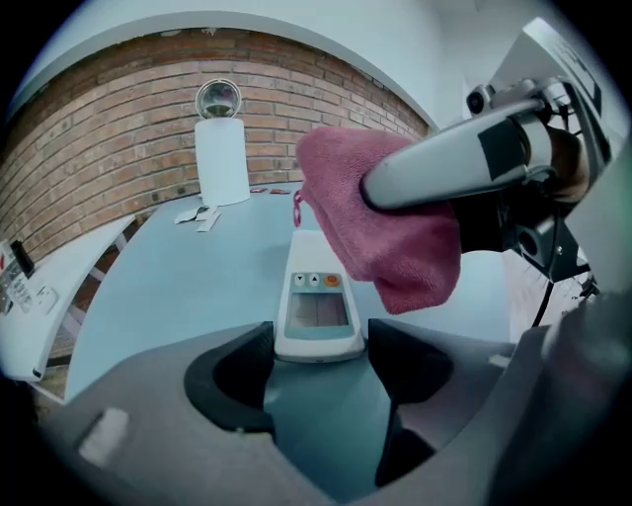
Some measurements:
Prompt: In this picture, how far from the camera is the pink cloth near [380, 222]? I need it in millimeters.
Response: Its depth is about 92 mm.

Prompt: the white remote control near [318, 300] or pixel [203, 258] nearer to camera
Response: Looks like the white remote control near [318, 300].

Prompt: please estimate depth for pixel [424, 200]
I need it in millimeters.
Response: Maybe 72 mm.

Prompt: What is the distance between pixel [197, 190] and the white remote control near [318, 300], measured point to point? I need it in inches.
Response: Around 25.6 in, point to point.

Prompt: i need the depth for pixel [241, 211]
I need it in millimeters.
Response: It's roughly 305 mm from the lens.

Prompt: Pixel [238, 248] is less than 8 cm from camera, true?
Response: no

